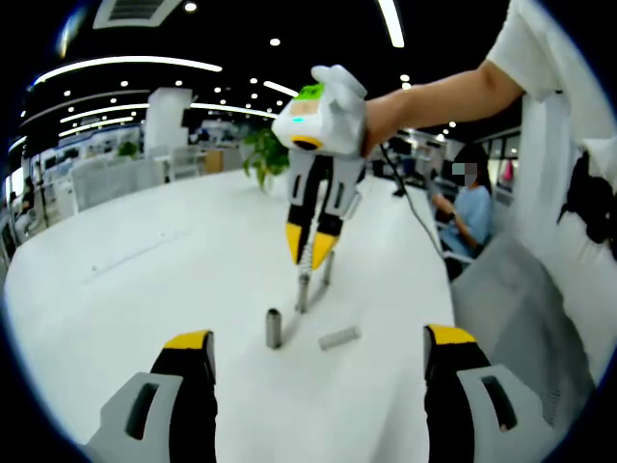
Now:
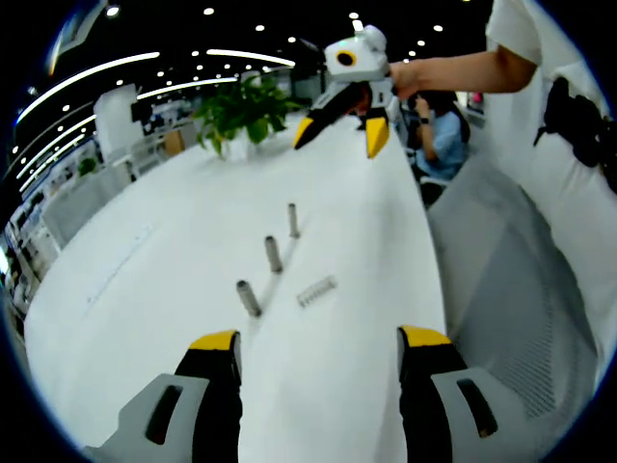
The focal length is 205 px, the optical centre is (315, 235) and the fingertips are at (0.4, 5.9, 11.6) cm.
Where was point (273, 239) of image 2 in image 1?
[307, 279]
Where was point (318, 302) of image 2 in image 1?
[340, 349]
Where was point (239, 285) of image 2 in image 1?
[270, 312]
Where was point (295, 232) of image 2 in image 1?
[326, 279]
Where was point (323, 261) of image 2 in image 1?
[349, 312]
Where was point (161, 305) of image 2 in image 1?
[173, 306]
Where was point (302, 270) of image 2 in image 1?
[327, 316]
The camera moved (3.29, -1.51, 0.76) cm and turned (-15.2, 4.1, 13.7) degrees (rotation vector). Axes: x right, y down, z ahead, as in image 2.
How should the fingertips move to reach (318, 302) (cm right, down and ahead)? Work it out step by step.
In image 1: (340, 349)
Lens distortion: too large to triangulate
Estimated depth ~ 23.6 cm
Right of the camera ~ 0.4 cm
Down from the camera ~ 8.0 cm
From the fingertips = (right, down, depth) - fingertips = (0.4, 8.0, 23.6) - (0.4, 5.9, 11.6) = (0.0, 2.1, 12.0) cm
Between the fingers? no
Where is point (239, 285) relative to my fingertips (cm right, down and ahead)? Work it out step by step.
In image 1: (270, 312)
Lens distortion: too large to triangulate
Estimated depth ~ 19.2 cm
Right of the camera ~ -7.6 cm
Down from the camera ~ 4.9 cm
From the fingertips = (right, down, depth) - fingertips = (-7.6, 4.9, 19.2) - (0.4, 5.9, 11.6) = (-8.0, -1.0, 7.6) cm
Between the fingers? no
